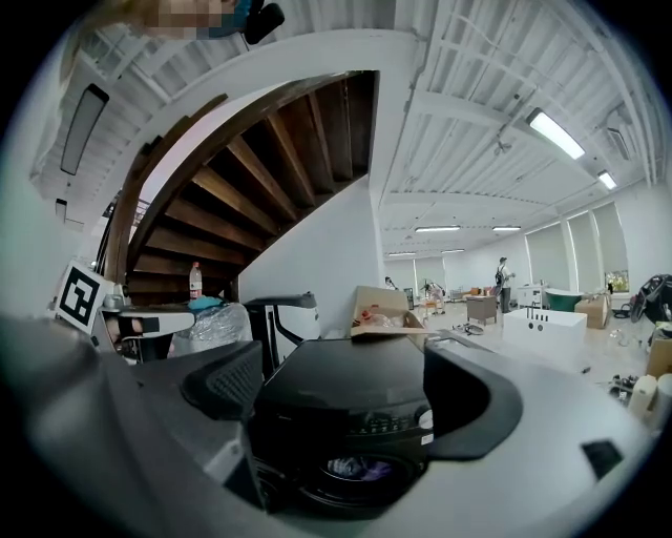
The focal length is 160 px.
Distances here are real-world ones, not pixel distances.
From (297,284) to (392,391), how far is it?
156.0 cm

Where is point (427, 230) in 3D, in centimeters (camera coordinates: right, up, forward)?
(204.9, 89.3, 344.2)

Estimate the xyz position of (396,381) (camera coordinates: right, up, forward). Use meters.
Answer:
(0.162, -0.335, 0.397)

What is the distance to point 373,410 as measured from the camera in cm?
30.4

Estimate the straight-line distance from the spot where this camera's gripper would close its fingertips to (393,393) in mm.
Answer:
395

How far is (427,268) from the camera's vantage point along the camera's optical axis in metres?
5.156

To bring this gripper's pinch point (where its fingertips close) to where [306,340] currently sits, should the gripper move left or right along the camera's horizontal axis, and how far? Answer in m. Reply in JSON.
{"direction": "left", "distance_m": 0.199}

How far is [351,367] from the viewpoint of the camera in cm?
52.5

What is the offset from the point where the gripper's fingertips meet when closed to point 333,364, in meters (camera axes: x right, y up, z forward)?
(-0.024, -0.318, 0.454)

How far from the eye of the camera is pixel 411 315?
4.671 ft

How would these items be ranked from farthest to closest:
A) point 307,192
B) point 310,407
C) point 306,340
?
point 307,192
point 306,340
point 310,407

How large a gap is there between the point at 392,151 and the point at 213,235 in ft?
5.808

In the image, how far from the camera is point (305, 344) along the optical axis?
0.811 metres

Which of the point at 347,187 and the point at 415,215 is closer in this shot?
the point at 347,187

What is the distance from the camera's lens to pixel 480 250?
173.52 inches

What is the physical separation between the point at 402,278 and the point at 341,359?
17.165 feet

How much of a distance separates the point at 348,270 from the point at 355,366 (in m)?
1.302

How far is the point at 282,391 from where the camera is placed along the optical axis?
382 mm

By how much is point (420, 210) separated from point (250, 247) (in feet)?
10.309

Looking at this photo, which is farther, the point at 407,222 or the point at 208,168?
the point at 407,222

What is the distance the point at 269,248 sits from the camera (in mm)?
1796

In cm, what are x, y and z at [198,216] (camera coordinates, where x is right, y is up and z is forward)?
(-102.2, 36.9, 88.6)

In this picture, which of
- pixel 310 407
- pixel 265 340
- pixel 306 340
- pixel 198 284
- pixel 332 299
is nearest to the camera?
pixel 310 407

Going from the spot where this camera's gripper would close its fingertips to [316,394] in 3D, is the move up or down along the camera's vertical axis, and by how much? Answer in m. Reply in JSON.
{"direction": "down", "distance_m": 0.299}

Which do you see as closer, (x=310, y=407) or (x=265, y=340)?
(x=310, y=407)

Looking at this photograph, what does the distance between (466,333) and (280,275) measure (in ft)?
13.897

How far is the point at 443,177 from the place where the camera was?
1.933m
